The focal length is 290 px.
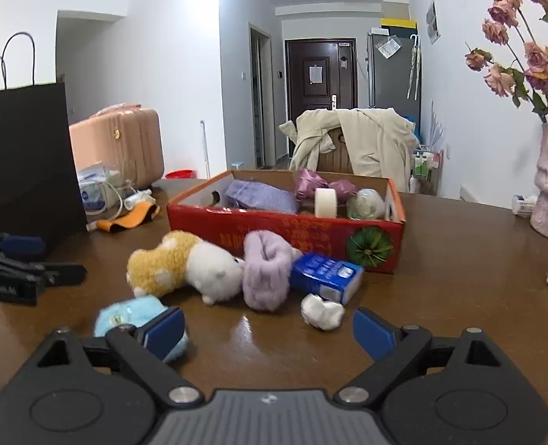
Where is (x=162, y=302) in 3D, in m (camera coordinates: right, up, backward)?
(-0.128, -0.090, -0.303)

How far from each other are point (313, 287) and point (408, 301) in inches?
4.35

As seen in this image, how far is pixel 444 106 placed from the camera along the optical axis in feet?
5.294

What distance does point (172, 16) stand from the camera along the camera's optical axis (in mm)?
2433

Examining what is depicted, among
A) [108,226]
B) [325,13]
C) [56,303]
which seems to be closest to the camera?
[56,303]

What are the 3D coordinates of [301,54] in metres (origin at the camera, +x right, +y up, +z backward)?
(0.457, 2.772, -4.160)

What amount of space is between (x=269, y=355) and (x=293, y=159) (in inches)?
40.25

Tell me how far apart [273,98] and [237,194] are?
4.007 m

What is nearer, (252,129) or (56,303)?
(56,303)

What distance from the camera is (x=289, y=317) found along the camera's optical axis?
0.278 meters

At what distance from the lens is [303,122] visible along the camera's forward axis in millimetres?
1191

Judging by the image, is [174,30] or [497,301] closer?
[497,301]

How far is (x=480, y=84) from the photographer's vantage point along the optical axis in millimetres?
956

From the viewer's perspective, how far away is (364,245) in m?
0.331

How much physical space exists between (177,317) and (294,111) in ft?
15.933

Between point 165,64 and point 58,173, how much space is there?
2892 millimetres

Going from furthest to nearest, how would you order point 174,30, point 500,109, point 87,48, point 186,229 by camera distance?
point 87,48 → point 174,30 → point 500,109 → point 186,229

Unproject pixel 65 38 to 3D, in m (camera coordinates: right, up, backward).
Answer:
(-3.122, 2.894, -2.831)

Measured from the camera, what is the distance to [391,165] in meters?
1.056

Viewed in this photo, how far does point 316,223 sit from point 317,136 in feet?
2.967

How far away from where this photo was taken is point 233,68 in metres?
2.828

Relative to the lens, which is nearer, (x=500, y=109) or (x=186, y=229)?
(x=186, y=229)

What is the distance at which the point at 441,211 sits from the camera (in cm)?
53.6
